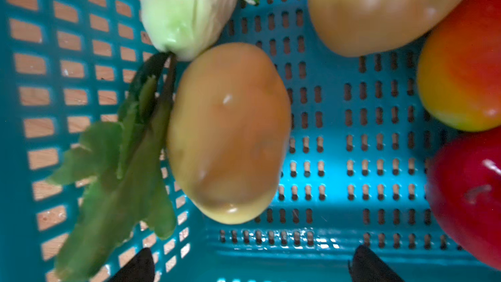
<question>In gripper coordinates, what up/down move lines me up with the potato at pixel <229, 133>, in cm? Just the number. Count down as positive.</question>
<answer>-3.8</answer>
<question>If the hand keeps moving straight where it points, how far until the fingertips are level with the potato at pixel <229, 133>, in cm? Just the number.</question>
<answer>3.1</answer>
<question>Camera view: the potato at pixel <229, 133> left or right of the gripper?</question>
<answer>left</answer>
